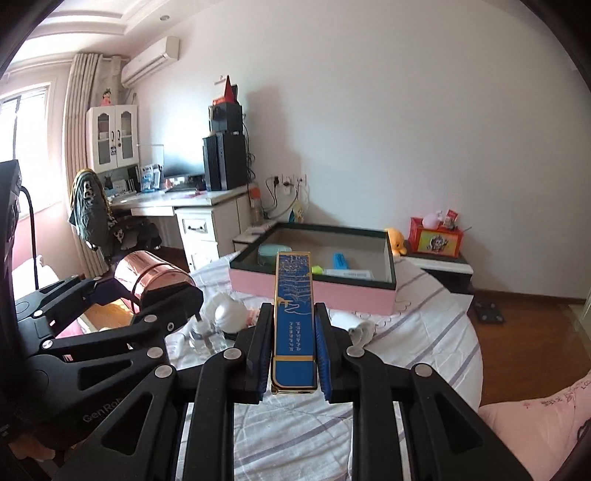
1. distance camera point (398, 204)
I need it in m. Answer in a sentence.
In this image, the depth of point (398, 204) is roughly 1.36m.
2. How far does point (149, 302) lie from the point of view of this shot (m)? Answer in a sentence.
In camera coordinates, point (149, 302) has a depth of 0.11m.
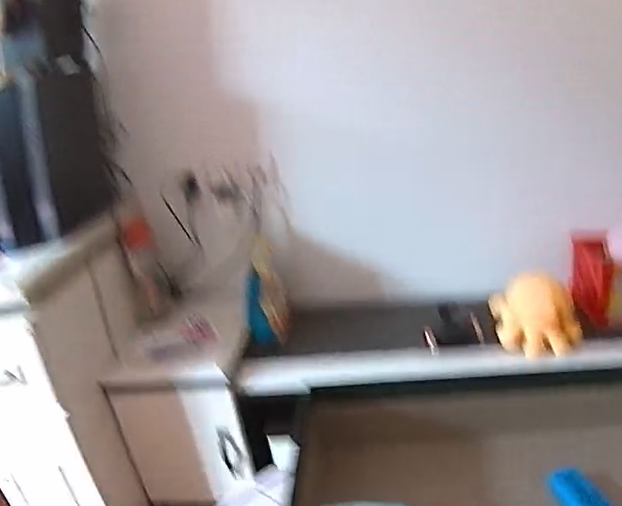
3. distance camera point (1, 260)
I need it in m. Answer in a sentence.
In this image, the depth of point (1, 260) is roughly 1.09m.
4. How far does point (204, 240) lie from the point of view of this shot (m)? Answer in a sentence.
In camera coordinates, point (204, 240) has a depth of 1.39m.
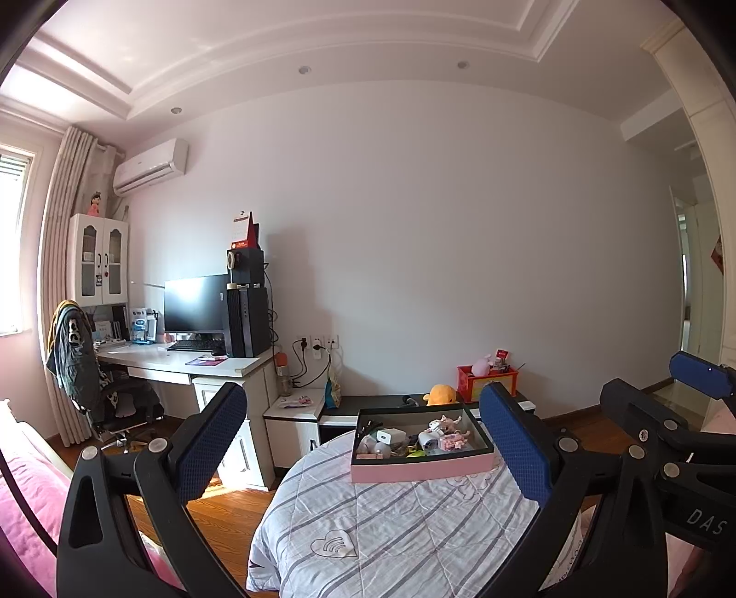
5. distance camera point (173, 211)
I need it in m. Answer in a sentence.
In this image, the depth of point (173, 211) is roughly 1.75m.
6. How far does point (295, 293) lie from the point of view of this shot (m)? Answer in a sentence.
In camera coordinates, point (295, 293) has a depth of 1.70m.
